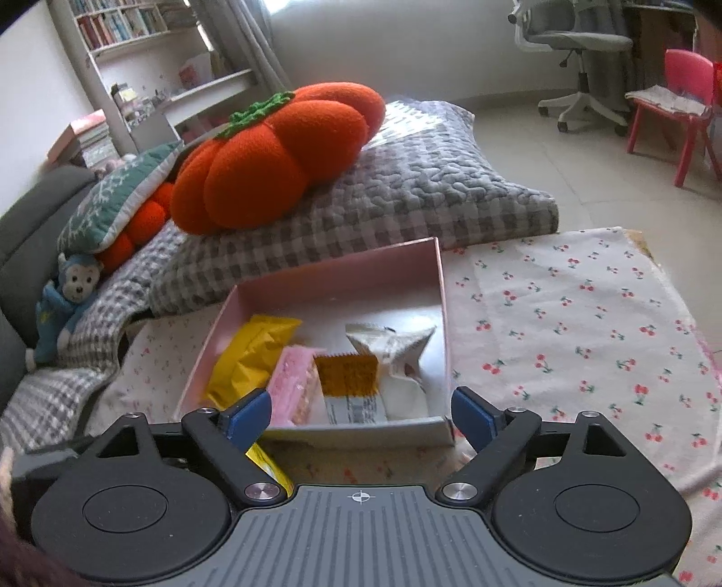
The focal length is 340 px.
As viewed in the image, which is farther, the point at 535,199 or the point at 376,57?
the point at 376,57

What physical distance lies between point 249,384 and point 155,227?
24.38 inches

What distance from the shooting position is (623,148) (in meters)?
0.986

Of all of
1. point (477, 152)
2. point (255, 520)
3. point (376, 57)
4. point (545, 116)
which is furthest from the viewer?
point (376, 57)

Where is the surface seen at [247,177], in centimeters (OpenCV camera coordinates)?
(-13.6, -15.9, 36.3)

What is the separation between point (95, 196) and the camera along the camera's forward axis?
0.567 m

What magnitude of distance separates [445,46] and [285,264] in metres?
1.935

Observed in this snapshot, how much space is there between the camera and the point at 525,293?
11.61 inches

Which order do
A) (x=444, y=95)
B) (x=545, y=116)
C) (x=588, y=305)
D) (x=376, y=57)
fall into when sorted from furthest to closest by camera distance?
1. (x=444, y=95)
2. (x=376, y=57)
3. (x=545, y=116)
4. (x=588, y=305)

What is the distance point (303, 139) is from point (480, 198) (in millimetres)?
221

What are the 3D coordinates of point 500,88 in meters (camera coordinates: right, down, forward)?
(0.861, -1.388, 1.626)

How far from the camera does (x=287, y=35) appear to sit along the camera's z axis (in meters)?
1.503

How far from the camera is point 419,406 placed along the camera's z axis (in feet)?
0.776

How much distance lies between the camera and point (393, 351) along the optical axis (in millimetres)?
249

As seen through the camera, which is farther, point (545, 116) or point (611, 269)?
point (545, 116)

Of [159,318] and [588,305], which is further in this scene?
[159,318]

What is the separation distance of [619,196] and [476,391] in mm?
1047

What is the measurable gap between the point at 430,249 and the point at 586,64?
5.777 feet

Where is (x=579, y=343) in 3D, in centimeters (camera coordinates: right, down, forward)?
(18.1, 2.6, 23.9)

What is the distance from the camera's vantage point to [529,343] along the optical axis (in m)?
0.258

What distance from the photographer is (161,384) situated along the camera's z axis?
40.0 cm

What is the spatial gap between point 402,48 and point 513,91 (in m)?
0.735

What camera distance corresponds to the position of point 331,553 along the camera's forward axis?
42 millimetres
